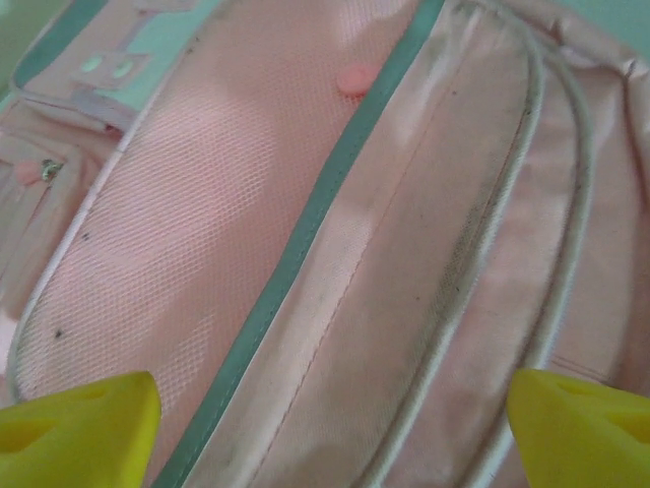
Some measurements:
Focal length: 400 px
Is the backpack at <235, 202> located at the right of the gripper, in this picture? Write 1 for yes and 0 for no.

0

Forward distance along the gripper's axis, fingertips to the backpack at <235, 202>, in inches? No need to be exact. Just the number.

3

